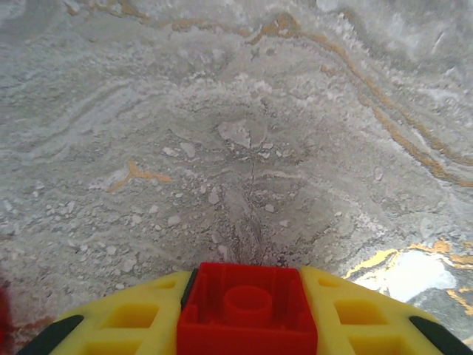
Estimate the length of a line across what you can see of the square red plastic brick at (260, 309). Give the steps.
Real size ≈ 3.0 cm
Endpoints: (183, 309), (309, 309)
Apparent size = 309 - 183 = 126 px
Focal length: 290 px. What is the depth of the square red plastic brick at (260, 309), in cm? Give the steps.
Depth = focal length × real size / apparent size = 290 × 3.0 / 126 = 6.9 cm
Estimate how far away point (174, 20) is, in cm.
8.6
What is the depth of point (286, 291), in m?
0.082
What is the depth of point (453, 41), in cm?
8.3
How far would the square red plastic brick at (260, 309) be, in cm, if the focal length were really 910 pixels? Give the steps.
Depth = focal length × real size / apparent size = 910 × 3.0 / 126 = 21.7 cm
